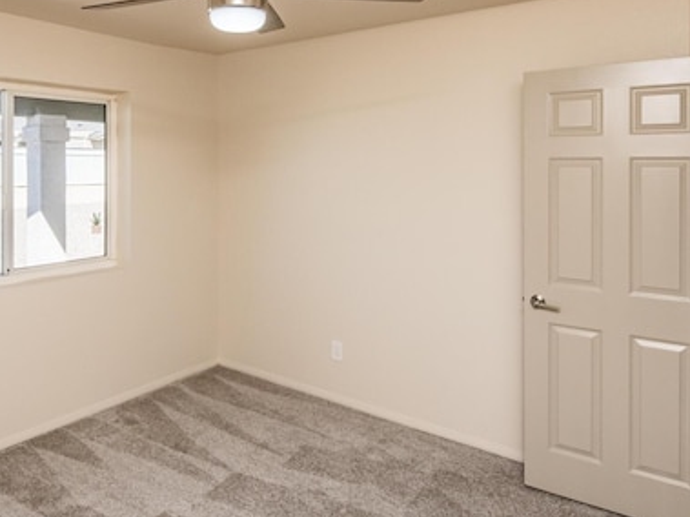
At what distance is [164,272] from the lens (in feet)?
13.7

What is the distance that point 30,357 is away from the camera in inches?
130

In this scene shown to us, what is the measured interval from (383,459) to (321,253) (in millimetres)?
1410

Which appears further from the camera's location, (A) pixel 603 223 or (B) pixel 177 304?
(B) pixel 177 304

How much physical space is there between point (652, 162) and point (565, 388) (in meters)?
1.13

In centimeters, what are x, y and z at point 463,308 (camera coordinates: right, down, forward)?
(67, 29, 359)

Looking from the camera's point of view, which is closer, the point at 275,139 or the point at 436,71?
the point at 436,71

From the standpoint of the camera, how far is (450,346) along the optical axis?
12.0 ft

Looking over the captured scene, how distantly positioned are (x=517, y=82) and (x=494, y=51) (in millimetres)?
223

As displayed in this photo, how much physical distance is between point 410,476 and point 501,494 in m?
0.44

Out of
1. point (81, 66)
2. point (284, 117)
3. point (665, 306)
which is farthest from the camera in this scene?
point (284, 117)

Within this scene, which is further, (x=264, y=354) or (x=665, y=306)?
(x=264, y=354)

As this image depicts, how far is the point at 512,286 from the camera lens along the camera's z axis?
3.43 metres

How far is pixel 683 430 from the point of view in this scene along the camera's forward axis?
2.85m

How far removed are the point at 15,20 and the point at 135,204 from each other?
1.38 metres

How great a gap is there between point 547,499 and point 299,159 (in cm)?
249

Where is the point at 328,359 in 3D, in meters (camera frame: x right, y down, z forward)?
(-0.13, 0.70, 4.15)

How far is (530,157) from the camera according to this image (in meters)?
3.03

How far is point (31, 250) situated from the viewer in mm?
3405

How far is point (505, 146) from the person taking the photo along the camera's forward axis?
335 cm

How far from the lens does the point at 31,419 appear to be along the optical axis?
10.9 ft

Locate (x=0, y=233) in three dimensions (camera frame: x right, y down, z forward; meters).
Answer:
(-2.07, -0.14, 3.21)

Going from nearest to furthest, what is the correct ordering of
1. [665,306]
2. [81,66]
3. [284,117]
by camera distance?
1. [665,306]
2. [81,66]
3. [284,117]
